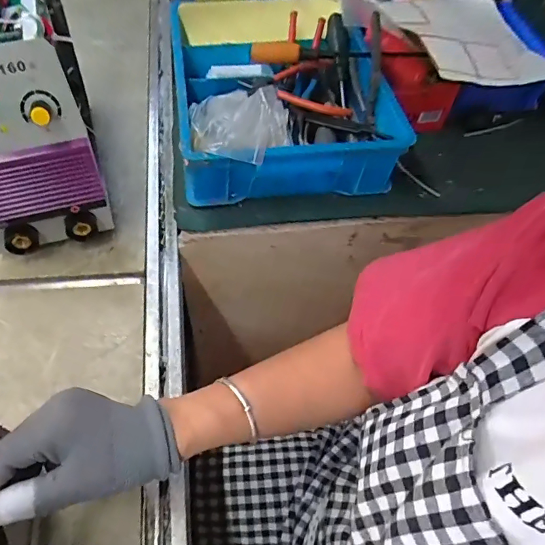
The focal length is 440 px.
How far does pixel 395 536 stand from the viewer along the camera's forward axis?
27.5 cm

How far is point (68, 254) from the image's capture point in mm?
532

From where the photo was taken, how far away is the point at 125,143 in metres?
0.655

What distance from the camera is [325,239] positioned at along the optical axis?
1.950 ft

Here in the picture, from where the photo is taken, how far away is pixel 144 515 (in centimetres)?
39.0

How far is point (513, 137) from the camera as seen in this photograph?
719mm

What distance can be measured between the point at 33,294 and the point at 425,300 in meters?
0.431

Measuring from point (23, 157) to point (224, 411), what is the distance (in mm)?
319

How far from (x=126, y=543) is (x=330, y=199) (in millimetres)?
460

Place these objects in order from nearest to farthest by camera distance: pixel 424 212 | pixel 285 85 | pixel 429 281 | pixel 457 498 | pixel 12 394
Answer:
pixel 457 498 → pixel 429 281 → pixel 12 394 → pixel 424 212 → pixel 285 85

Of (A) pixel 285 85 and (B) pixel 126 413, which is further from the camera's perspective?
(A) pixel 285 85

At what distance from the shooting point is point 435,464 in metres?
0.266

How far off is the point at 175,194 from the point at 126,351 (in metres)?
0.233

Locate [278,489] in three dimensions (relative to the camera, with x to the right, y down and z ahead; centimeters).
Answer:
(0.4, 26.2, 52.7)

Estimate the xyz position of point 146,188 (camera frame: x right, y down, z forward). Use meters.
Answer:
(-0.181, -0.118, 0.609)

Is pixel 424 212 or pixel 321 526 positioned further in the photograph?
pixel 424 212

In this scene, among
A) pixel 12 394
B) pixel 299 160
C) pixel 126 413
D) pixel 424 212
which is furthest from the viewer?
pixel 424 212

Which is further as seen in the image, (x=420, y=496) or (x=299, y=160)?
(x=299, y=160)

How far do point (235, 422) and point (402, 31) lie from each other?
1.982 feet

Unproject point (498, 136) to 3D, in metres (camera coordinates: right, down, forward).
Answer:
(0.319, -0.195, 0.715)

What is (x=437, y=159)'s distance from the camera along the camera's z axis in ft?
2.149

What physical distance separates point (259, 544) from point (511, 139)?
2.158 ft

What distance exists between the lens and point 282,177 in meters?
0.557
